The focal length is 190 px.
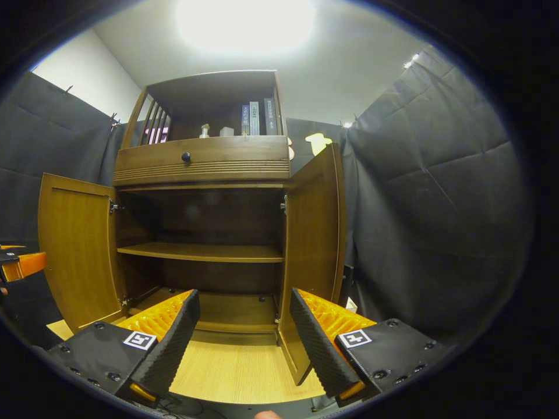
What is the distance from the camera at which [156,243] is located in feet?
2.071

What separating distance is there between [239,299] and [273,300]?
0.517 ft

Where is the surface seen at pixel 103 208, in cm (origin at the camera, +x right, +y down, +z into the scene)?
(-52.5, -0.8, 38.0)

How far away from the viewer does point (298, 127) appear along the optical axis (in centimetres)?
133.3

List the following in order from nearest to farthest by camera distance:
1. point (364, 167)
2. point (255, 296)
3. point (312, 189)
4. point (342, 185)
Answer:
point (342, 185) < point (312, 189) < point (255, 296) < point (364, 167)

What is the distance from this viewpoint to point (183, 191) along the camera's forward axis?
1.852 feet

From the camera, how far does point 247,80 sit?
0.688 metres

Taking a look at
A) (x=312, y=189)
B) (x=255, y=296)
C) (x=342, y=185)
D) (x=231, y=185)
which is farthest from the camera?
(x=255, y=296)

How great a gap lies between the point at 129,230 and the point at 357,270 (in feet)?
3.954

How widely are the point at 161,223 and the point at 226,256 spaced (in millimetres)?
477

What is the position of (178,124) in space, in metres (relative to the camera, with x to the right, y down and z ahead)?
(-0.580, -0.595, 0.898)

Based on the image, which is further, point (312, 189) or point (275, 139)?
point (275, 139)

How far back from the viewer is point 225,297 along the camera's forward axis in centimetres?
75.1

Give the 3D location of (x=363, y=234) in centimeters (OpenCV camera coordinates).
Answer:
(52.4, 16.9, 106.2)

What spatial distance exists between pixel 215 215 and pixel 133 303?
0.555 meters

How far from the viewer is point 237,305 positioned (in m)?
0.677

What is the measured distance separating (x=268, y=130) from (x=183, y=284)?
2.924ft

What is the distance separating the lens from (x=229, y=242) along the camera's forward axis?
798 mm

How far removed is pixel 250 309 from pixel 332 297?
0.587m

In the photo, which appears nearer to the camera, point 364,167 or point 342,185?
point 342,185

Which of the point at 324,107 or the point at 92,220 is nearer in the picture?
the point at 92,220

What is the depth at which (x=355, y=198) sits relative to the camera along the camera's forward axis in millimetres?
1177

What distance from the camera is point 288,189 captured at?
477 millimetres
